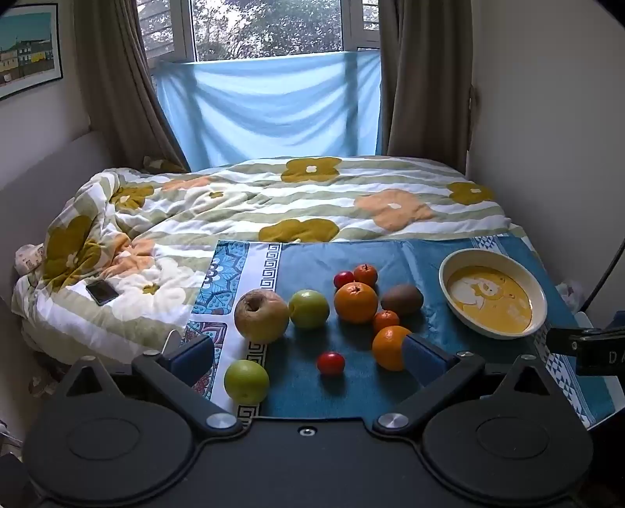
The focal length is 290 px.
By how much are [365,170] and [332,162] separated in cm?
16.8

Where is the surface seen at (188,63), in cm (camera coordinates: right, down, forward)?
(-68.9, -119.7, 126.4)

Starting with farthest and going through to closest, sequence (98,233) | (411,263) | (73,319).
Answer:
(98,233), (73,319), (411,263)

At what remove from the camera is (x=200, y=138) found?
5.172ft

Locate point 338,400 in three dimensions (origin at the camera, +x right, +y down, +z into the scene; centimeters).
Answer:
(3.6, 15.3, 32.0)

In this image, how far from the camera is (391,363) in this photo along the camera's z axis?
1.067 feet

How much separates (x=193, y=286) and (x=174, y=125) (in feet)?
4.26

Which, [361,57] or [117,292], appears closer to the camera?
[117,292]

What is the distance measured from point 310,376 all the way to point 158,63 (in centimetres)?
183.5

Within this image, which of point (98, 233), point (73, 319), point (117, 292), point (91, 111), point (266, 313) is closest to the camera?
point (266, 313)

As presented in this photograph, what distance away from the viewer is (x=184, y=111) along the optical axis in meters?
1.46

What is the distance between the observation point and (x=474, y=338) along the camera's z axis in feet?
1.20

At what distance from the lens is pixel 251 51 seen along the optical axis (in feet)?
4.20

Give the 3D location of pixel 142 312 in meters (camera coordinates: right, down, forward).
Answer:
(-0.440, 0.109, 0.683)

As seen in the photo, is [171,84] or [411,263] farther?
[171,84]

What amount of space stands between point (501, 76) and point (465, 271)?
1204 mm

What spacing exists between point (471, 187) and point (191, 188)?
1.24 m

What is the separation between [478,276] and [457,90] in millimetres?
1383

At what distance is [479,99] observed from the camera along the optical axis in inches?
45.90

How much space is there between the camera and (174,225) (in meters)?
1.04

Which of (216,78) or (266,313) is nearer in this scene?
(266,313)

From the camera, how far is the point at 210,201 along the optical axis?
111.3 cm

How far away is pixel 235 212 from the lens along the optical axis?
1072mm
